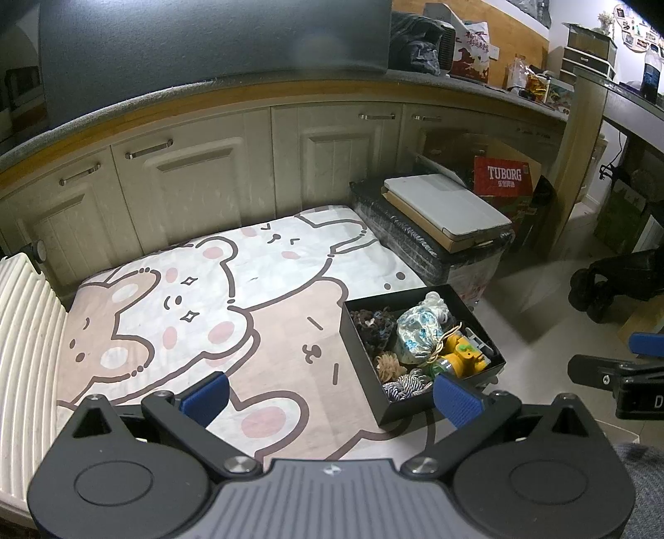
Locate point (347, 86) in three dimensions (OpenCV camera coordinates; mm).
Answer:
(39, -481, 569)

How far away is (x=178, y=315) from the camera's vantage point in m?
0.519

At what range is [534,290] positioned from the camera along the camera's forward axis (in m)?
0.860

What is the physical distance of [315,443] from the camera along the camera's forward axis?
0.374 m

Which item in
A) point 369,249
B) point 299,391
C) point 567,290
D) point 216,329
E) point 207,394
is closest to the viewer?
point 207,394

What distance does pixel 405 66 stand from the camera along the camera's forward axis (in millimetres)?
651

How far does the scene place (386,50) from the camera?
0.518m

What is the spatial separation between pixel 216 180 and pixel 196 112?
174 millimetres

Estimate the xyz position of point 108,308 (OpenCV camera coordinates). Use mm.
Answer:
(-463, 14, 525)

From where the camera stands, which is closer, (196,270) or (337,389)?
(337,389)

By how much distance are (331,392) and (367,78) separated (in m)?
0.651

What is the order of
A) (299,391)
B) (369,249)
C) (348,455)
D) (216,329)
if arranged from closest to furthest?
1. (348,455)
2. (299,391)
3. (216,329)
4. (369,249)

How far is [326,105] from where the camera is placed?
0.605m

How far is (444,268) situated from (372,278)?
0.143m

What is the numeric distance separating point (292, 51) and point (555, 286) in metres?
1.057

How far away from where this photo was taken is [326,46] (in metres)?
0.471

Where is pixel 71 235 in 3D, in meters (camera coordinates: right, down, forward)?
(-0.597, -0.153, 0.513)

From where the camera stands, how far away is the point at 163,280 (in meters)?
0.582

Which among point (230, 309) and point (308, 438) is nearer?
point (308, 438)

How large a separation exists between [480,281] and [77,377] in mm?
875

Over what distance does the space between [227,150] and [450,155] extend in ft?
2.144

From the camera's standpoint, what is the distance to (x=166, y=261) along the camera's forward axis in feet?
2.043

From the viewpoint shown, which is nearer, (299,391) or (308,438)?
(308,438)
